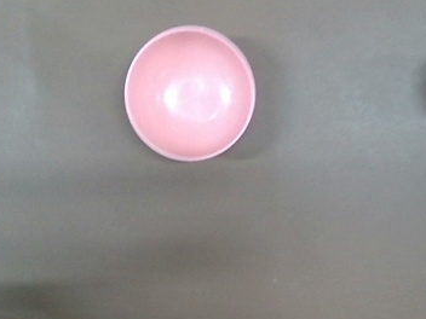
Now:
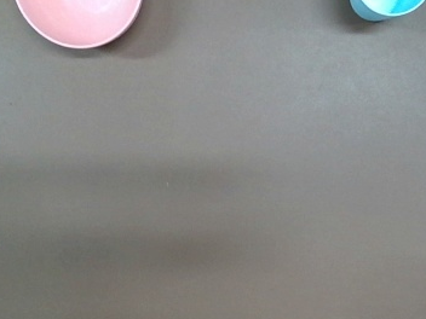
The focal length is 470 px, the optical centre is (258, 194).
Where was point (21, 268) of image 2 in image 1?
out of view
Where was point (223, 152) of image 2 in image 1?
[329, 246]
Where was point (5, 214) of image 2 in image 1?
[113, 316]
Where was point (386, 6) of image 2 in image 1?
out of view
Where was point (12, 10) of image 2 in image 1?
[117, 120]
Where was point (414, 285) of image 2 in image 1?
out of view
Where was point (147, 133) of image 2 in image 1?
[252, 231]
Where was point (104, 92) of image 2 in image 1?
[209, 193]
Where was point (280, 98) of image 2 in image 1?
[385, 189]
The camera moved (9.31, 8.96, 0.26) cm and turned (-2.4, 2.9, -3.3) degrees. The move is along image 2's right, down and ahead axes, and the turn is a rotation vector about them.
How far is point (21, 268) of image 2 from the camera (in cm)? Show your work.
In image 1: out of view, so can't triangulate
Estimated depth ≈ 57.5 cm
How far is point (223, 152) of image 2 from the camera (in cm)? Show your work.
In image 1: (329, 246)
Lens distortion: small
Without the rotation = (329, 246) rotated by (2.4, -2.9, 3.3) degrees = (302, 229)
Parallax in x = 302 − 223 = 79 px
Pixels from centre = 302 − 258 = 44 px
Depth = (focal length × move right − pixels from centre × move ahead) / parallax = (470 × 9.31 − 44 × 0.26) / 79 = (4375.7 − 11.44) / 79 = 4364.26 / 79 = 55.2 cm
